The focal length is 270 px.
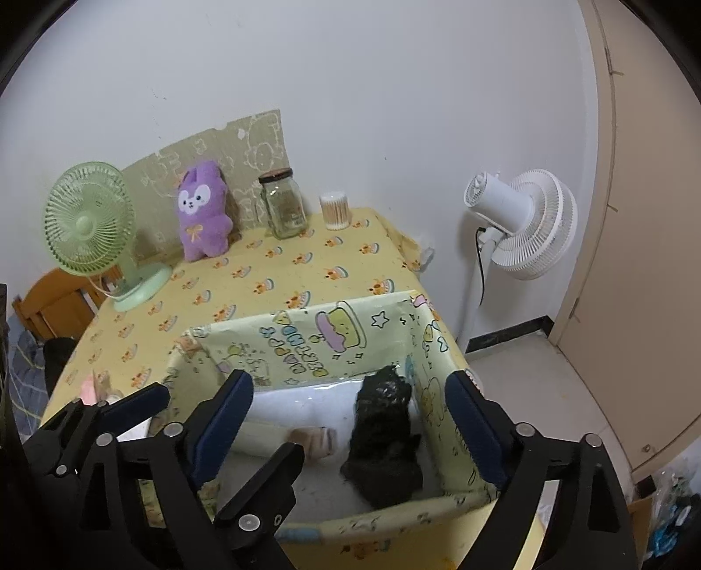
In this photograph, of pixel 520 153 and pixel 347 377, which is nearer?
pixel 347 377

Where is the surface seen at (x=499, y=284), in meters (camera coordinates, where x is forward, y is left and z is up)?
(0.892, -0.561, 0.059)

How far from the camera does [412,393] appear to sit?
206mm

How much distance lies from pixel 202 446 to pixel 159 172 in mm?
702

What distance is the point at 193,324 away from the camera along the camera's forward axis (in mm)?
362

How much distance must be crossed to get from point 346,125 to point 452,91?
0.953 ft

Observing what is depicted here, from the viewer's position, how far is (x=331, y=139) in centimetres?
53.7

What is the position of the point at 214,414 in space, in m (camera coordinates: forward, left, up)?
(0.078, 0.046, -0.039)

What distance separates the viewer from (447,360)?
0.145m

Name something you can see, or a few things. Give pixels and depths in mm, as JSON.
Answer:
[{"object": "black plastic roll", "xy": [386, 439], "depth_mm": 170}, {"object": "yellow patterned storage box", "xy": [307, 333], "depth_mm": 204}, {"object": "white floor fan", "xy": [522, 224], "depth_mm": 507}, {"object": "purple plush rabbit", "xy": [204, 211], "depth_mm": 493}]

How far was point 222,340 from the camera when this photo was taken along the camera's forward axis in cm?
19.9

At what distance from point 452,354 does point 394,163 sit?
1.885 ft

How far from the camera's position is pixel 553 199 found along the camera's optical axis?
43.1 cm

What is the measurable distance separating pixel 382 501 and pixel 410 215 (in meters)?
0.659

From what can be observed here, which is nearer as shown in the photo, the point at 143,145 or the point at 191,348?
the point at 191,348

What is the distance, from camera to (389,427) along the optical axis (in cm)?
17.6

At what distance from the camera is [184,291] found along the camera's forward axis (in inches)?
17.56

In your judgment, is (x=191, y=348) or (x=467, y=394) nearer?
(x=467, y=394)
